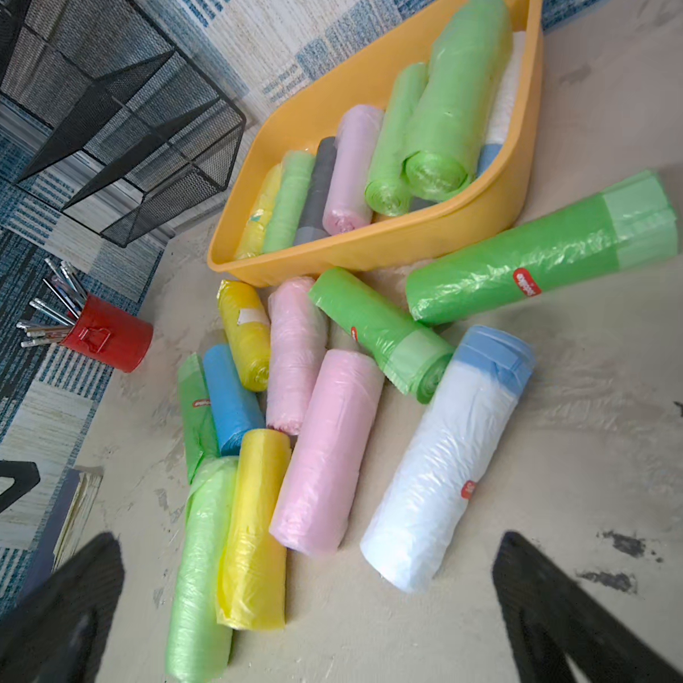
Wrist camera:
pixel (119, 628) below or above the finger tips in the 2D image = Below
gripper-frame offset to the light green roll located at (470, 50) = Right by 12cm, up by 14cm and forward by 27cm
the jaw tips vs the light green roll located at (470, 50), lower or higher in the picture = Lower
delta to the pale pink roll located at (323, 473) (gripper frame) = Right by 1cm, down by 11cm and forward by 14cm
